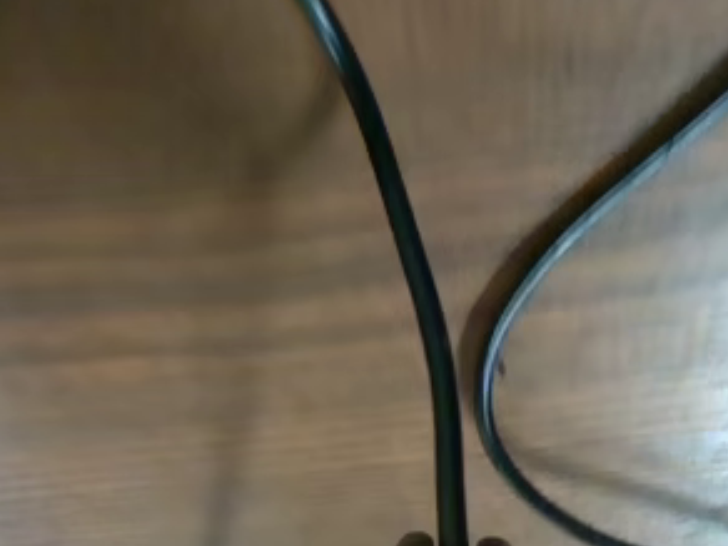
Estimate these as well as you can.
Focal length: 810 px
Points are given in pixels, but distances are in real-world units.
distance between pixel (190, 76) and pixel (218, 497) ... 86 millimeters
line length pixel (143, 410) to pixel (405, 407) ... 52 millimeters
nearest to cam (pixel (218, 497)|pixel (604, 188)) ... pixel (604, 188)
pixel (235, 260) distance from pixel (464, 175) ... 44 millimeters
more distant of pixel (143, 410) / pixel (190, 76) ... pixel (143, 410)
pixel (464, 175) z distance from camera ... 134 millimeters
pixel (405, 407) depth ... 155 millimeters
